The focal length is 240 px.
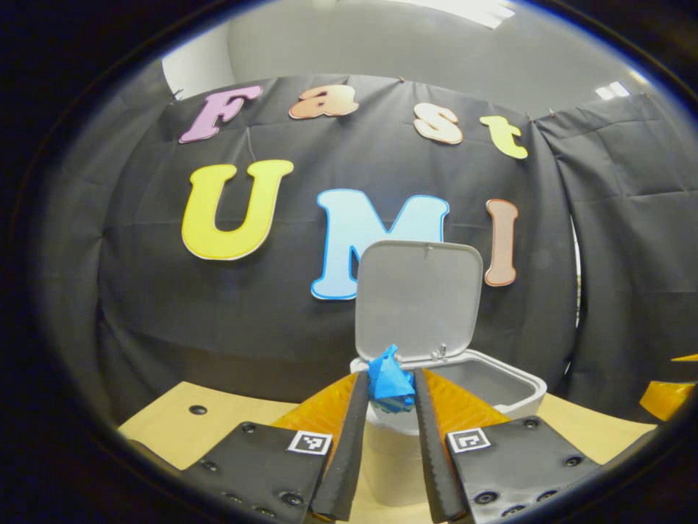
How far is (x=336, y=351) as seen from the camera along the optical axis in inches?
25.42

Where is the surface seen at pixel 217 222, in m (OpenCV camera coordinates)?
(-0.439, -0.147, 0.669)

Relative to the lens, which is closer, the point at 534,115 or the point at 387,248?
the point at 387,248

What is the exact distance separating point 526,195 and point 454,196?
397 mm

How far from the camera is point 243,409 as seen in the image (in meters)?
0.533

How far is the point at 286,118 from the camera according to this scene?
713 millimetres

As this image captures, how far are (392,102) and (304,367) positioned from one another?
1145 mm

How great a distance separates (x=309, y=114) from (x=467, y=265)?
827 millimetres

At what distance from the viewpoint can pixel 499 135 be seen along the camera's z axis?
776 millimetres

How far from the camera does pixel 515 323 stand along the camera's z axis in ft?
2.227

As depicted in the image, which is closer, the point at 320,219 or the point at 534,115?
the point at 320,219

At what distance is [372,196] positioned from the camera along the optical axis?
709 mm

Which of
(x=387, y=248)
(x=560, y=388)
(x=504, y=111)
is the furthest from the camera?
(x=504, y=111)

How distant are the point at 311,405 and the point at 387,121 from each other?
945 millimetres

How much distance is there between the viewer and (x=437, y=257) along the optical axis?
391 millimetres

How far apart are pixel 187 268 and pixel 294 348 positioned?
1.469ft

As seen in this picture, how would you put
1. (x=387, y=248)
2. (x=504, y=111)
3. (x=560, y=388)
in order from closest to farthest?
(x=387, y=248), (x=560, y=388), (x=504, y=111)

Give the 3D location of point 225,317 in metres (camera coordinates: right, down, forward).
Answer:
(-0.384, 0.185, 0.625)

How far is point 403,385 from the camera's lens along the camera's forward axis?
0.354 ft

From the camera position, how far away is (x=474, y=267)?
399 millimetres

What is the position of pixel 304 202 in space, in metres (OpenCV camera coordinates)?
(-0.140, -0.203, 0.681)

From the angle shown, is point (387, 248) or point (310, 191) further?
point (310, 191)

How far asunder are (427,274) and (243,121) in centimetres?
94.1
